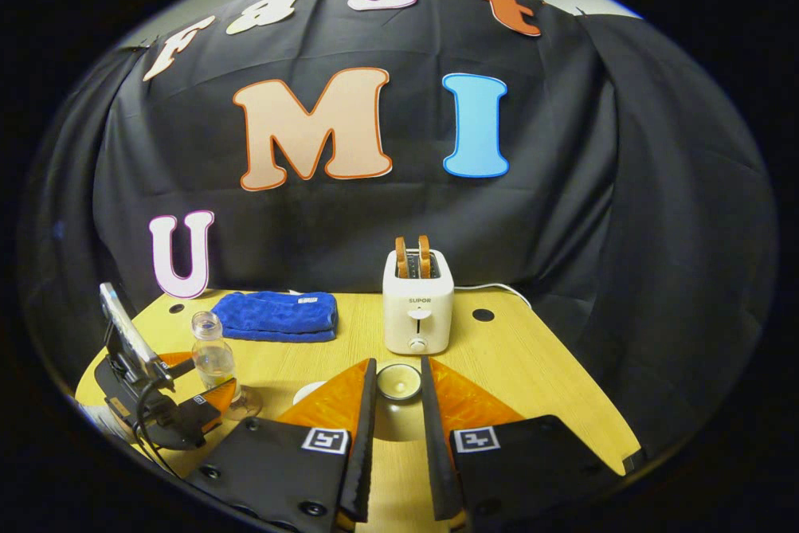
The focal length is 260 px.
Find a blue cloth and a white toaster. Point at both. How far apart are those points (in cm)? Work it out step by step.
Blue cloth: at (273, 316), depth ≈ 53.1 cm
White toaster: at (415, 296), depth ≈ 40.4 cm
Gap in the image plane ≈ 33.1 cm
Depth gap = 53.1 - 40.4 = 12.7 cm
Total distance = sqrt(gap in the image plane^2 + depth gap^2) = sqrt(33.1^2 + 12.7^2) = 35.5 cm
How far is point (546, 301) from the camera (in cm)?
69.6
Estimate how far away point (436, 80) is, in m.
0.478
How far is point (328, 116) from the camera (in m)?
0.503
